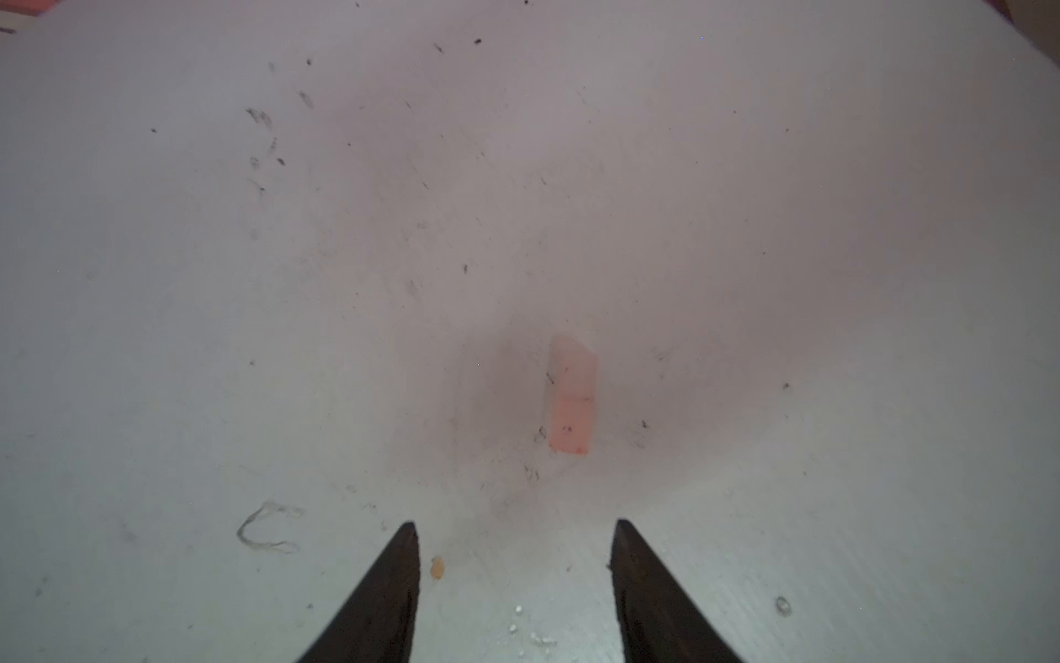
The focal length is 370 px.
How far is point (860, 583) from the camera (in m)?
0.13
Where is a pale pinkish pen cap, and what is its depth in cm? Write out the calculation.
Position in the image: (570, 395)
Edge pixels: (550, 393), (595, 396)
Size in pixels = √((595 - 550)² + (396 - 393)²) = 45 px
Physical size ≈ 1.8 cm
Distance = focal length × physical size / size in pixels = 370 × 1.8 / 45 = 14.8 cm
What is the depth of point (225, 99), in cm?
20.1
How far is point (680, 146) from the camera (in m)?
0.16
